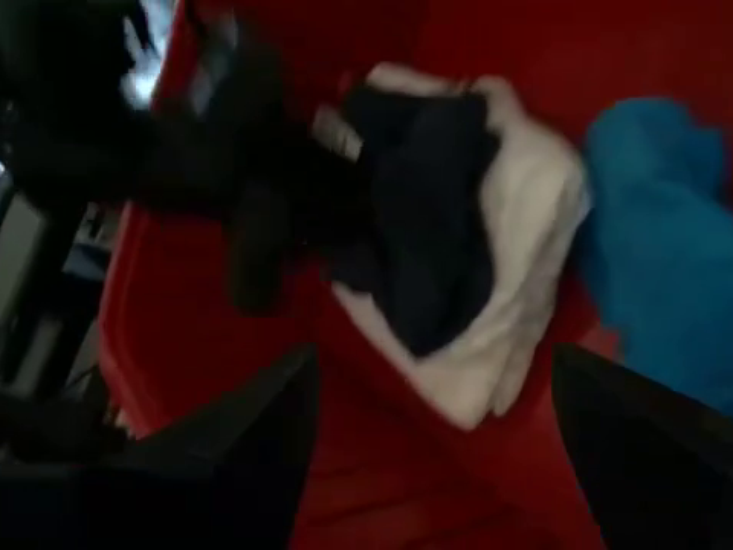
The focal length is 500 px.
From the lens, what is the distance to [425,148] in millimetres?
271

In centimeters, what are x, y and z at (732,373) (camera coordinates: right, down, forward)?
(13.8, 3.7, 18.1)

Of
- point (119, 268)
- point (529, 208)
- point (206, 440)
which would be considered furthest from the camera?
point (119, 268)

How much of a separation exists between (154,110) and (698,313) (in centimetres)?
27.1

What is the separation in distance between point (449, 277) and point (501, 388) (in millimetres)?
74

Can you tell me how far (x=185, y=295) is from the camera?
14.80 inches

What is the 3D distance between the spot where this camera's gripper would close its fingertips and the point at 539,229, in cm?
15.5

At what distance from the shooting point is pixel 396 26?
0.38 metres

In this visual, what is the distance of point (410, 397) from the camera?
0.36 m

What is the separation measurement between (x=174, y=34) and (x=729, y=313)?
1.047 feet

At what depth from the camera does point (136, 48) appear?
22.8 centimetres

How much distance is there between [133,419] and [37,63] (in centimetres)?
20.2

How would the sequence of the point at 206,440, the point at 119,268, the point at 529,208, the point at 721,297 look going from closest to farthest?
1. the point at 206,440
2. the point at 721,297
3. the point at 529,208
4. the point at 119,268

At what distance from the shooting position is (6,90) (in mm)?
234

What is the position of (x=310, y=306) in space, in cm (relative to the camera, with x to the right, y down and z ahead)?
(-4.8, 2.7, 43.2)

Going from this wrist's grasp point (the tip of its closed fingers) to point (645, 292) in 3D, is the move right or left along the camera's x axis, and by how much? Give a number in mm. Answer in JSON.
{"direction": "right", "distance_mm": 106}

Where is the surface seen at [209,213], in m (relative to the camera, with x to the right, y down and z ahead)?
(-0.090, -0.036, 0.289)

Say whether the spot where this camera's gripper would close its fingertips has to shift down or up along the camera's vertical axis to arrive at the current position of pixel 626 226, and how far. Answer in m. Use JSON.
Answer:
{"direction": "up", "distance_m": 0.041}

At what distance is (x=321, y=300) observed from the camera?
0.44 m

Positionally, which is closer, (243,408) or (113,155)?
(243,408)

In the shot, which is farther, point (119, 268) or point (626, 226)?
point (119, 268)

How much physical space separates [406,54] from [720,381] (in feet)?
1.04

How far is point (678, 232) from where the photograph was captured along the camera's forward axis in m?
0.19

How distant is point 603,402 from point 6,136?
0.903 feet

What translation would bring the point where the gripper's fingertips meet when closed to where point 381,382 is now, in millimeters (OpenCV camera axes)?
(-3, 62, 266)

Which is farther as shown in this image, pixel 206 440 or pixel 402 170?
pixel 402 170

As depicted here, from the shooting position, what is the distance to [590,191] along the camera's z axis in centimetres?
24.2
